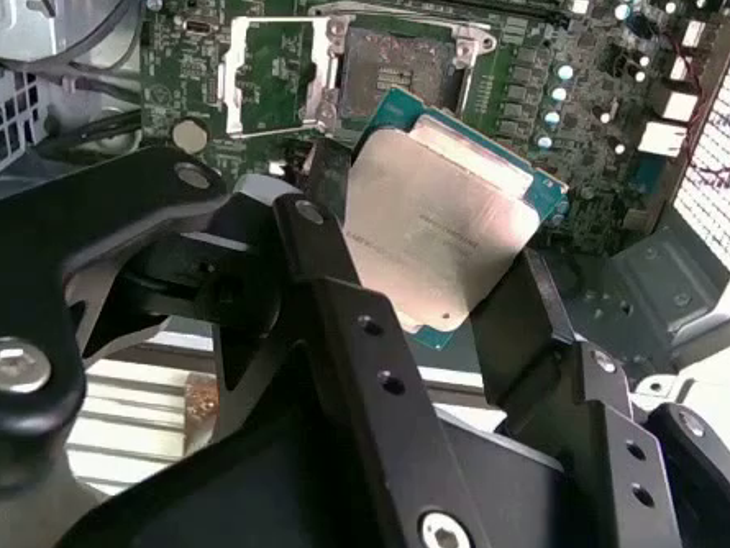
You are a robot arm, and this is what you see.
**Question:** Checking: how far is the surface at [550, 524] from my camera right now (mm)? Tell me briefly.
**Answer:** Depth: 80 mm.

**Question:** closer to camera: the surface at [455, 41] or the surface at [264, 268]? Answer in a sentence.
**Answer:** The surface at [264, 268] is nearer.

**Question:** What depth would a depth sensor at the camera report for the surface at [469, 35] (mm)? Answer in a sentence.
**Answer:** It's roughly 350 mm from the lens.

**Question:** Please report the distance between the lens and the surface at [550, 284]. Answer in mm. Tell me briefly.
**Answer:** About 139 mm.

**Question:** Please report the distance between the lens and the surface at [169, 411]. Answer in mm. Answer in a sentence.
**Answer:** It's roughly 529 mm from the lens.

